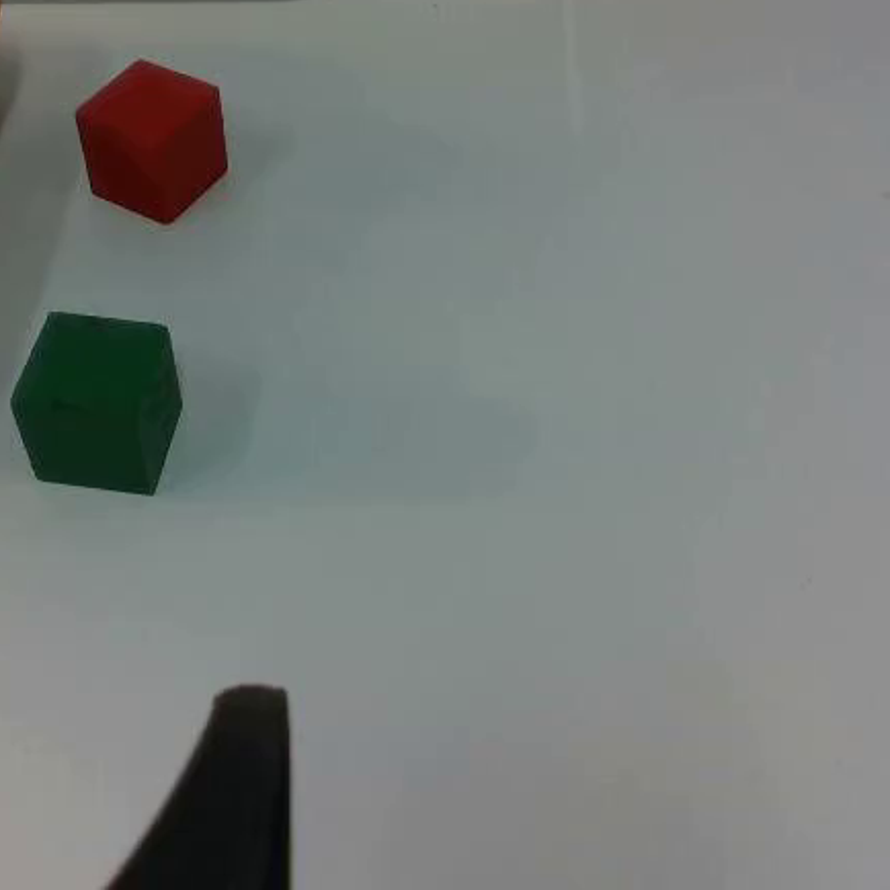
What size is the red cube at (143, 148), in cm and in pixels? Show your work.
Actual size: about 7.8 cm
Opposite edges: (94, 193), (213, 85)
Size in pixels = sqrt((213 - 94)^2 + (193 - 85)^2) = 161 px
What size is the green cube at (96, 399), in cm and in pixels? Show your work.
Actual size: about 6.5 cm
Opposite edges: (86, 484), (107, 319)
Size in pixels = sqrt((107 - 86)^2 + (484 - 319)^2) = 166 px
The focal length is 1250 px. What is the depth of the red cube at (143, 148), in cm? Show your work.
Depth = focal length * actual size / size in pixels = 1250 * 7.8 / 161 = 60.6 cm
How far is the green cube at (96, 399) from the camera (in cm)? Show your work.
Depth = focal length * actual size / size in pixels = 1250 * 6.5 / 166 = 48.9 cm
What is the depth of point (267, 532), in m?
0.477
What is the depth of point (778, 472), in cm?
48.0
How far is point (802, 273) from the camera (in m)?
0.549
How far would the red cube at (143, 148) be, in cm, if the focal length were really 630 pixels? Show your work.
Depth = focal length * actual size / size in pixels = 630 * 7.8 / 161 = 30.5 cm
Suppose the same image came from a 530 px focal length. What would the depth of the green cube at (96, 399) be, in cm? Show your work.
Depth = focal length * actual size / size in pixels = 530 * 6.5 / 166 = 20.8 cm
